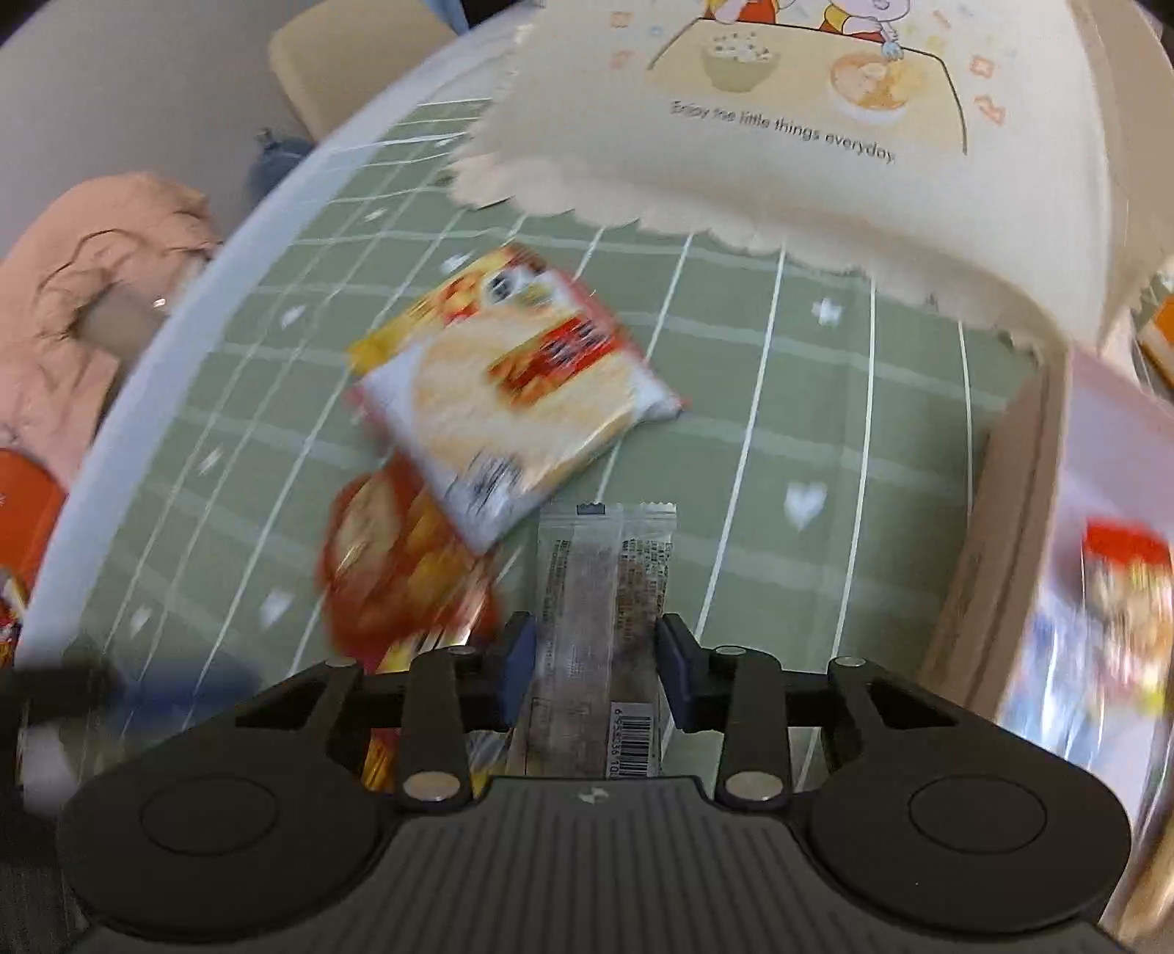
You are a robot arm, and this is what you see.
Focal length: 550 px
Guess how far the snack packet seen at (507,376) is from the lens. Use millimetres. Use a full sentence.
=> Seen from the camera, the snack packet seen at (507,376) lies at a depth of 204mm.
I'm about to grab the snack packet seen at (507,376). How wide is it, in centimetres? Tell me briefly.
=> The snack packet seen at (507,376) is approximately 9.5cm in width.
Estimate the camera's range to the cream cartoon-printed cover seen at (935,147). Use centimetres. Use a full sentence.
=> The z-distance from the camera to the cream cartoon-printed cover seen at (935,147) is 17.7cm.
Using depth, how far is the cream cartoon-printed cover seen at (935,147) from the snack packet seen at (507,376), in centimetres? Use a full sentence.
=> A straight line from the cream cartoon-printed cover seen at (935,147) to the snack packet seen at (507,376) would be 22.5cm long.
